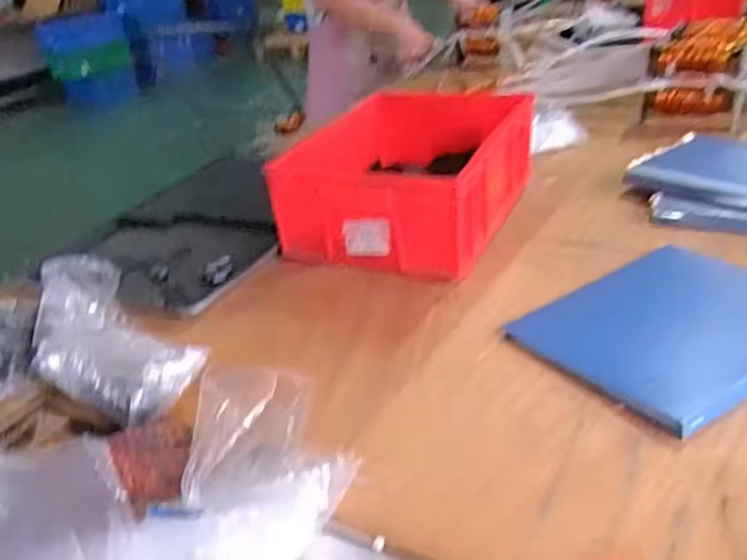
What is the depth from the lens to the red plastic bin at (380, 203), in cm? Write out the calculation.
Edge pixels: (264, 176), (530, 176)
Real span across the view ≈ 42.4 cm
Span in the image = 530 − 264 = 266 px
Focal length ≈ 660 px
Distance = focal length × real span ÷ span in the image = 660 × 42.4 ÷ 266 = 105.2 cm
